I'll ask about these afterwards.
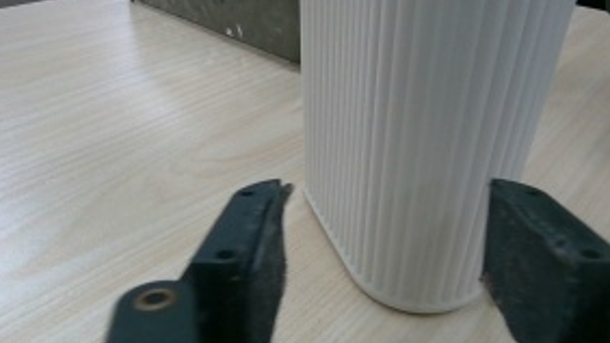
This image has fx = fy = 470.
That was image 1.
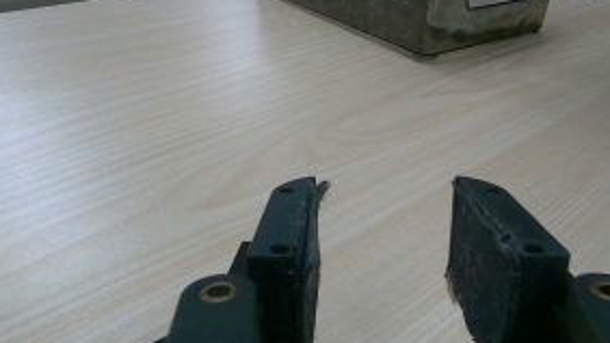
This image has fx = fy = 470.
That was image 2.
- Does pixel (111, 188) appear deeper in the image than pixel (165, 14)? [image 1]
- nope
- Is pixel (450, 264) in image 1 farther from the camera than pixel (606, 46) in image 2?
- nope
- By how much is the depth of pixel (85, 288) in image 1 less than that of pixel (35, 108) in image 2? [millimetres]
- 107 millimeters
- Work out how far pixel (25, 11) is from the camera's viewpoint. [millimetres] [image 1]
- 440 millimeters
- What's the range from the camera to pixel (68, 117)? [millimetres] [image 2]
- 276 millimeters
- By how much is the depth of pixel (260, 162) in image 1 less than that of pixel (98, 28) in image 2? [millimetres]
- 152 millimeters
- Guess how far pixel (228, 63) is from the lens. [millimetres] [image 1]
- 349 millimeters
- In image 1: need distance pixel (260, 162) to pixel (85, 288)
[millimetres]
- 100 millimeters
